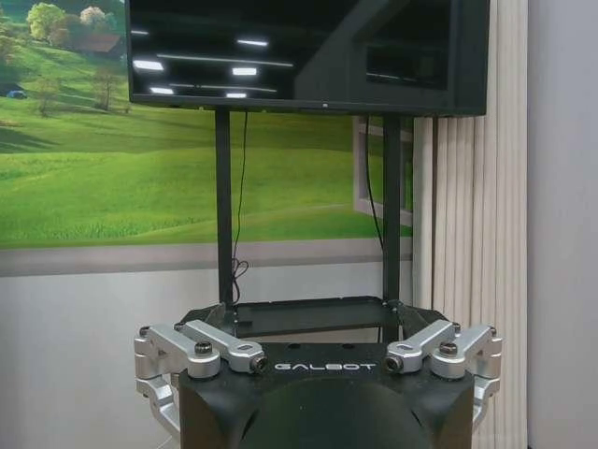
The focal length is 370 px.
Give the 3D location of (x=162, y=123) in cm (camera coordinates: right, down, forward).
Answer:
(-40.1, -31.4, 110.8)

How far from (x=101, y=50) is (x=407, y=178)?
102.8 cm

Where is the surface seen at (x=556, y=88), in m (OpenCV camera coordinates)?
(0.780, -0.413, 1.078)

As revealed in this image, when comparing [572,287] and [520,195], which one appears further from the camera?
[520,195]

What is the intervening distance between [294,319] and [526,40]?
43.40 inches

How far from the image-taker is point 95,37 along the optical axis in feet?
3.49

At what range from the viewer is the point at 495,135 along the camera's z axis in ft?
3.71

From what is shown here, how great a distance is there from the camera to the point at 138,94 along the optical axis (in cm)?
85.0

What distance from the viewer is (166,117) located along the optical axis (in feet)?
3.64

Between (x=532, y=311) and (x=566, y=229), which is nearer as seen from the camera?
(x=566, y=229)

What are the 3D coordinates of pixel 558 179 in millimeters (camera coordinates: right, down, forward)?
(791, -144, 1085)

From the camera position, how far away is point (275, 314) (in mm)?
1034

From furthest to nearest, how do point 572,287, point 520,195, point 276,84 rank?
1. point 520,195
2. point 572,287
3. point 276,84

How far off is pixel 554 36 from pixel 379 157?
609 millimetres

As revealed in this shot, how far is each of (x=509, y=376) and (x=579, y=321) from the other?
281 mm

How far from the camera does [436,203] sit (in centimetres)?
112.7

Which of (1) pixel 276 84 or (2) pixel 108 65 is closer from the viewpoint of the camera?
(1) pixel 276 84

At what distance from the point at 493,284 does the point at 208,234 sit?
0.92 meters

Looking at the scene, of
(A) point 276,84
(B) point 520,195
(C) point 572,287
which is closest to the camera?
(A) point 276,84

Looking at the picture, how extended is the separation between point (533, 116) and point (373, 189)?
1.814 feet

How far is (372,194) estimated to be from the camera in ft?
4.01

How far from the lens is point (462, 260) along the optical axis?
45.06 inches

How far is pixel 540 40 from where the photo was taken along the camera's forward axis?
3.683 feet
